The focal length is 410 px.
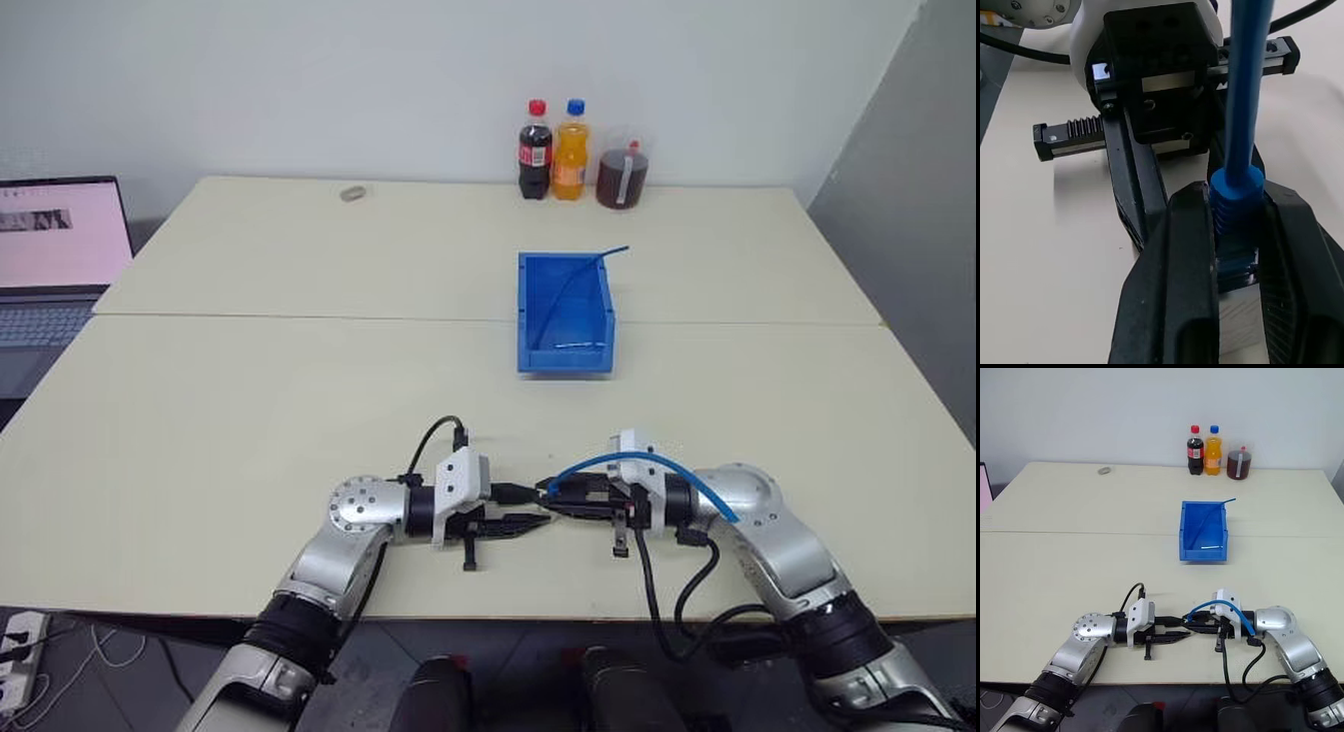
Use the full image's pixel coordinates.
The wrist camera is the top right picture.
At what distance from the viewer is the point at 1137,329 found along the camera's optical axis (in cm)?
6.2

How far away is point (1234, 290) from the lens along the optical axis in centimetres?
9.7

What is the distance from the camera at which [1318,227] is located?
72 mm

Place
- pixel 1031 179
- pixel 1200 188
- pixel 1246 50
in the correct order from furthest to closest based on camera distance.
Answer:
pixel 1031 179 → pixel 1200 188 → pixel 1246 50

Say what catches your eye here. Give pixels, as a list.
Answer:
- blue cable (1250,44)

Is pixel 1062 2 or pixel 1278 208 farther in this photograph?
pixel 1062 2

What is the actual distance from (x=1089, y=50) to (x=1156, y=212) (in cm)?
7.2

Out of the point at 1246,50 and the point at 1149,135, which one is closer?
the point at 1246,50

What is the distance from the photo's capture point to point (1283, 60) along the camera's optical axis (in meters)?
0.182

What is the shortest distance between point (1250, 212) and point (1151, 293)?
2.8 cm

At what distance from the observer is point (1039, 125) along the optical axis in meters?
0.176

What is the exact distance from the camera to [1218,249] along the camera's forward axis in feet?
0.292

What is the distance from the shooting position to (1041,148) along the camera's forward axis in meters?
0.172

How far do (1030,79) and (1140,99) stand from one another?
13.7cm

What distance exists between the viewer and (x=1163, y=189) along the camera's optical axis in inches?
5.13

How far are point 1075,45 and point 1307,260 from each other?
12.4cm

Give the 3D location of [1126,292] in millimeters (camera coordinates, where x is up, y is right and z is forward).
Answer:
(-18, -6, 68)

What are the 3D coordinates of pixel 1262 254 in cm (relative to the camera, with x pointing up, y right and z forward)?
(-1.5, 2.0, 8.2)
